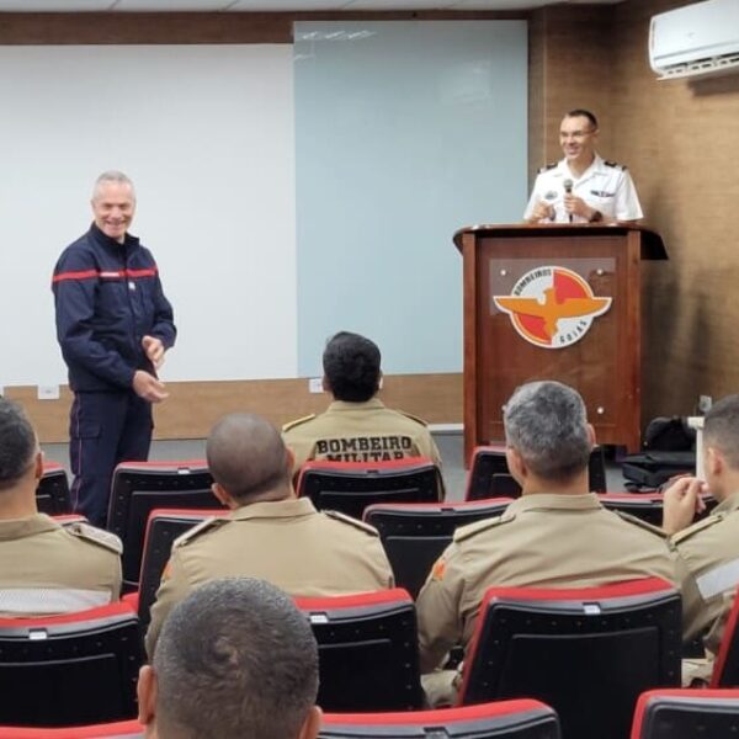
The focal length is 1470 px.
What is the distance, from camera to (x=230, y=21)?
9273 mm

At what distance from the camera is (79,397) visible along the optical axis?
6109 mm

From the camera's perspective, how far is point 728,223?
8117 millimetres

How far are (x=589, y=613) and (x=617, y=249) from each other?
5.36 metres

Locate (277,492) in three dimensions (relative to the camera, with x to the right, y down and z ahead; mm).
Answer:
(-203, 271, 3252)

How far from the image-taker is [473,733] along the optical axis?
1.90m

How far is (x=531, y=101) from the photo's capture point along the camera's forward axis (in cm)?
959

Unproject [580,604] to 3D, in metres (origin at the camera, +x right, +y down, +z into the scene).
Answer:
(0.38, 0.42, 2.64)

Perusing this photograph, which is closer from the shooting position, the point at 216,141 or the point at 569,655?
the point at 569,655

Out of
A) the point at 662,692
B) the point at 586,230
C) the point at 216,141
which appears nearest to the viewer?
the point at 662,692

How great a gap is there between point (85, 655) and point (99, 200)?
3.72 m

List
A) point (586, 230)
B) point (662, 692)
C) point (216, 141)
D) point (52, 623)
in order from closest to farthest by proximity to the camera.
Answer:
point (662, 692) < point (52, 623) < point (586, 230) < point (216, 141)

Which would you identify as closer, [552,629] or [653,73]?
[552,629]

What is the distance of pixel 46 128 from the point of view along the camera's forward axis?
9.16m

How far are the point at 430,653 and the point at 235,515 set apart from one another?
500mm

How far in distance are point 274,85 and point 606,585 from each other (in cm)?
679

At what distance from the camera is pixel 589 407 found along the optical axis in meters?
7.90

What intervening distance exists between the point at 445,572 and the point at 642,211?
20.2 ft

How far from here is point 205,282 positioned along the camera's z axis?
9.45 m

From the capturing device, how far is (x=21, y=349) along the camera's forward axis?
930cm

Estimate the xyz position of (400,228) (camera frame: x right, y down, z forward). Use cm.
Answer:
(20, -92, 956)

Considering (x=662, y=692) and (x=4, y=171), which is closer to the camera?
(x=662, y=692)

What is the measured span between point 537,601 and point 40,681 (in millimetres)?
897
